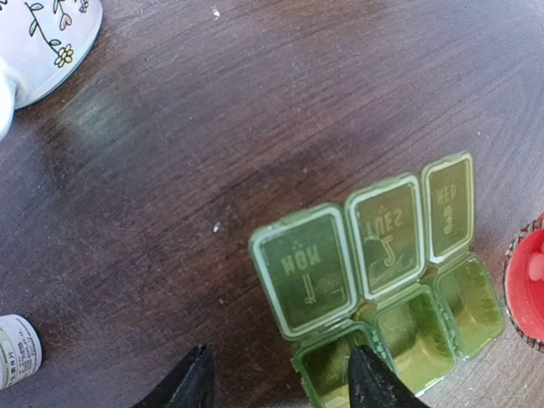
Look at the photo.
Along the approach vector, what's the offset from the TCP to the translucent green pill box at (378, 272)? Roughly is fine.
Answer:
10 mm
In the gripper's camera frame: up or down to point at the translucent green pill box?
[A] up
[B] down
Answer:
[A] up
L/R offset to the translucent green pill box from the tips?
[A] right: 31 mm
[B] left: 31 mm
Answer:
[A] right: 31 mm
